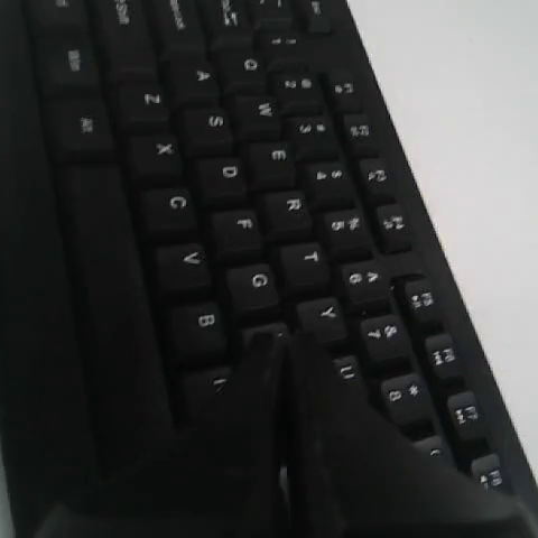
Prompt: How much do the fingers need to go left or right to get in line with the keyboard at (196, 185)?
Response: Left by 2.6 centimeters.

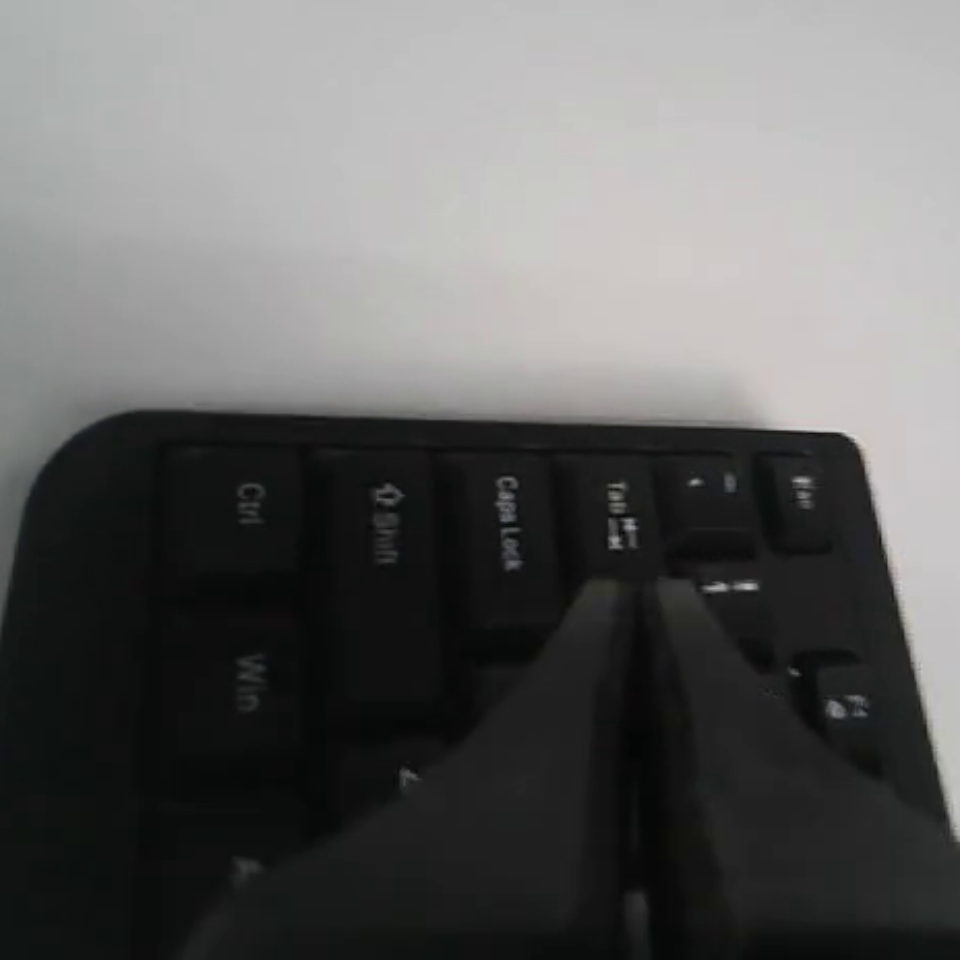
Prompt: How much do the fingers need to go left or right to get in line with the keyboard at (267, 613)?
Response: Left by 4.9 centimeters.

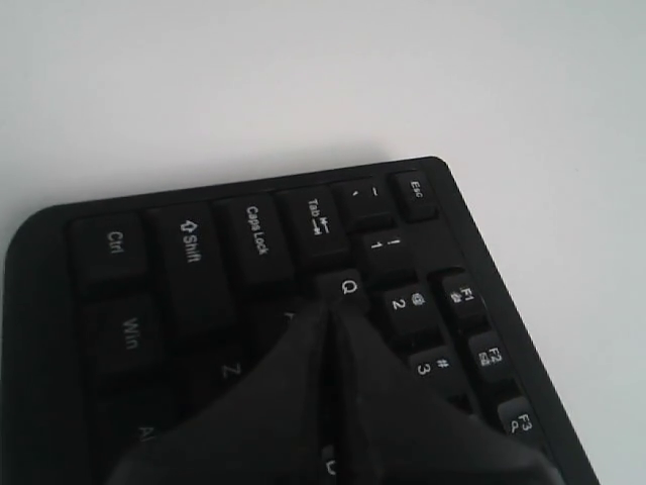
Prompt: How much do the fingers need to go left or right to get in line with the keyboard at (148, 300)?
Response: Left by 4.5 centimeters.

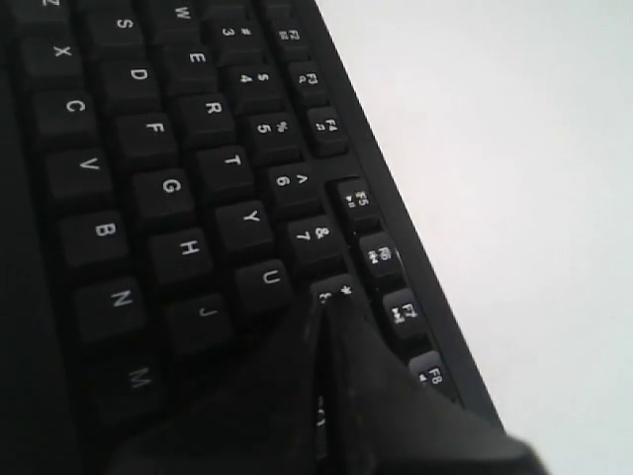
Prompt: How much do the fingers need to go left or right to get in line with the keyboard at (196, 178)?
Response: Left by 3.5 centimeters.

